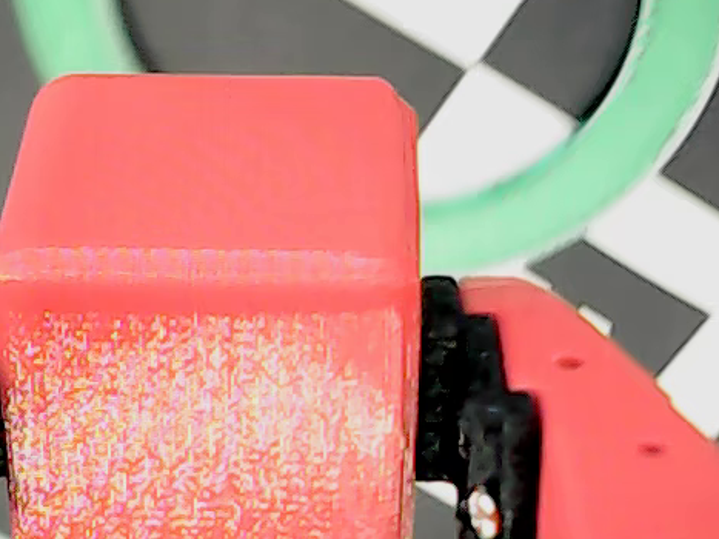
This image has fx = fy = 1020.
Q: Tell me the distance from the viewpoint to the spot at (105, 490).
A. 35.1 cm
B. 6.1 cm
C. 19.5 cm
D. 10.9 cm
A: D
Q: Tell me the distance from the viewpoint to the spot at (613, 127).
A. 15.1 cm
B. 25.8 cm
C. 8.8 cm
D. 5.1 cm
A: B
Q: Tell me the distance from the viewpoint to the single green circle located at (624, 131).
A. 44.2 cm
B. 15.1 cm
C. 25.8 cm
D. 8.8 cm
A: C
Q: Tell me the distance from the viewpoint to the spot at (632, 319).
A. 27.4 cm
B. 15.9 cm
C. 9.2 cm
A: A
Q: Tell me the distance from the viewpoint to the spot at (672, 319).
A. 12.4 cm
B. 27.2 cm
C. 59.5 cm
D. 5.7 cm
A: B
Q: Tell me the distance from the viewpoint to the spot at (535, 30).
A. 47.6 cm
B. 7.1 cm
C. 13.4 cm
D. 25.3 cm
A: D
